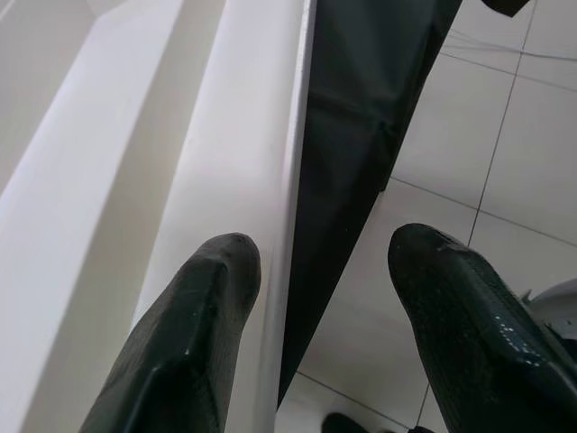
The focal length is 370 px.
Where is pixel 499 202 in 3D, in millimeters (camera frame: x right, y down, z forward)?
(499, -30, 886)

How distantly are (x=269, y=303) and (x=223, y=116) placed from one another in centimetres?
10.5

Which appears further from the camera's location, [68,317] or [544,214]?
[544,214]

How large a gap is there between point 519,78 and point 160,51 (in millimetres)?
1170

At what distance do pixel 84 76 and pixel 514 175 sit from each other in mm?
977

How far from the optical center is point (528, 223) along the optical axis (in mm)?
860

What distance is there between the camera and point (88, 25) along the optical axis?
0.20m

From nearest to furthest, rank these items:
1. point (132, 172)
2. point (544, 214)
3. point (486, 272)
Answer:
point (486, 272), point (132, 172), point (544, 214)

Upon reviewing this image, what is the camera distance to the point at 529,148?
94.1cm

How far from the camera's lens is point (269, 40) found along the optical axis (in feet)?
0.60

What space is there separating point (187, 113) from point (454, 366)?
0.509 feet

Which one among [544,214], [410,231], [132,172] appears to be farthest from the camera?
[544,214]

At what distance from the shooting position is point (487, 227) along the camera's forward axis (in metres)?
0.87

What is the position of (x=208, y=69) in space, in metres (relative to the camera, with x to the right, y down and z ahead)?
(-0.043, -0.074, 0.188)

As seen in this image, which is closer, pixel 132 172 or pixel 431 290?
pixel 431 290

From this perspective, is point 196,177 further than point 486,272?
Yes

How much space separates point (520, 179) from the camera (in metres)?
0.91

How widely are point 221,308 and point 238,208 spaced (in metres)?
0.08

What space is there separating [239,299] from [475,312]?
0.05m

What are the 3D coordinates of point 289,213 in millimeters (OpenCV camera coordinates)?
(-1, -1, 112)

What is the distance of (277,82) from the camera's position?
171 millimetres

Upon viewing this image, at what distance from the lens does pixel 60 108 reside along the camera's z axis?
18.2 centimetres

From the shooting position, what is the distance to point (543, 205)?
87.5cm
